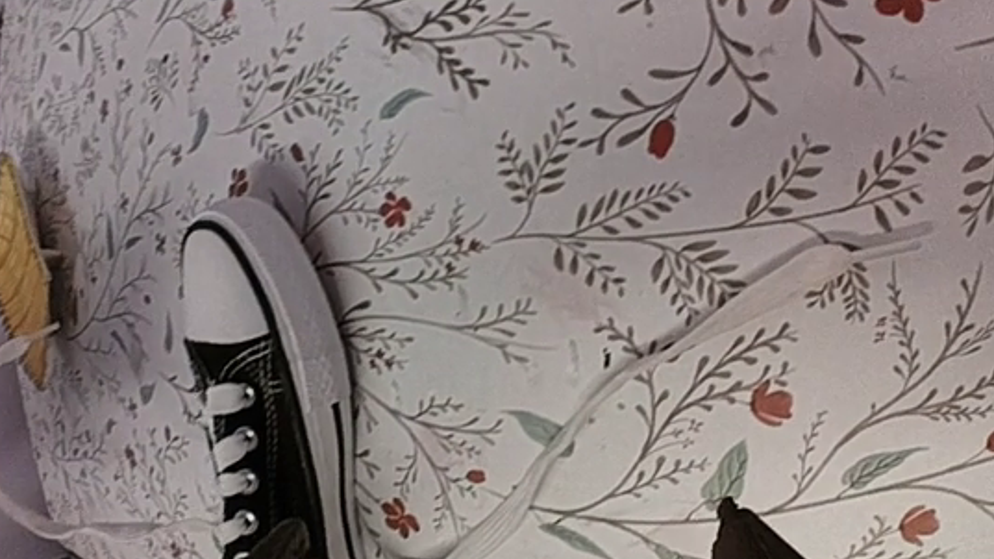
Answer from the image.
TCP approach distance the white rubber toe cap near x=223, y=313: 12.3 centimetres
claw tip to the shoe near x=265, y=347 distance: 15.1 centimetres
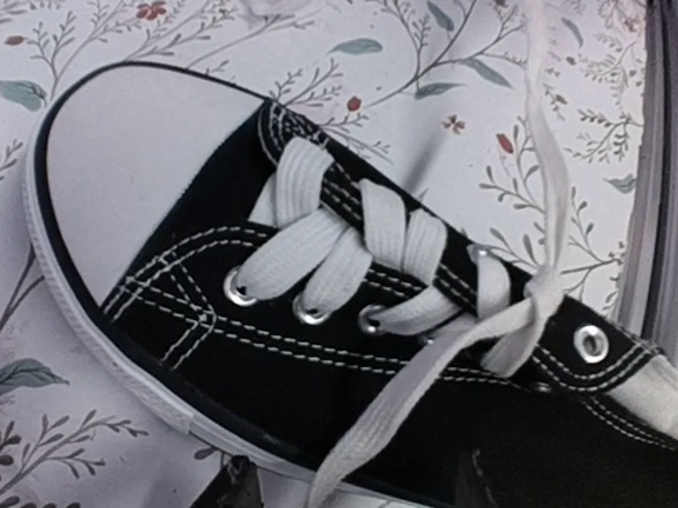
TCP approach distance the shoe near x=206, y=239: 3.0 centimetres
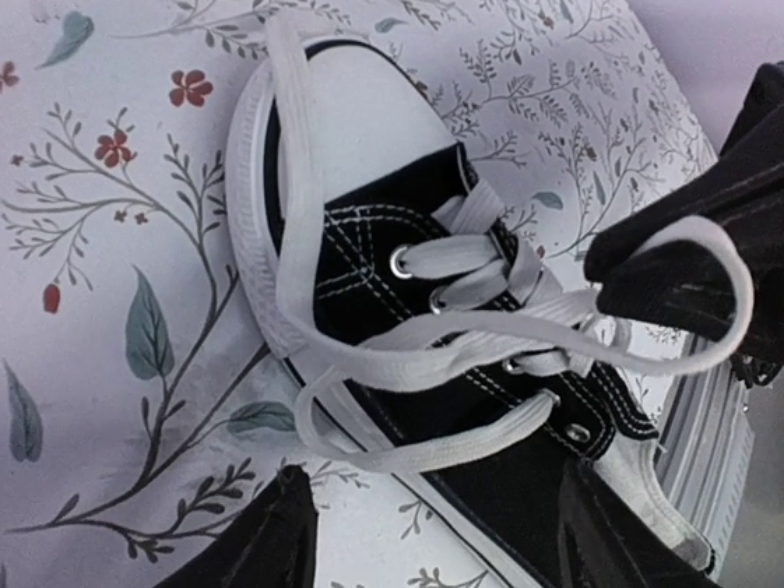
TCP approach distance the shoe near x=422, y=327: 2.9 centimetres
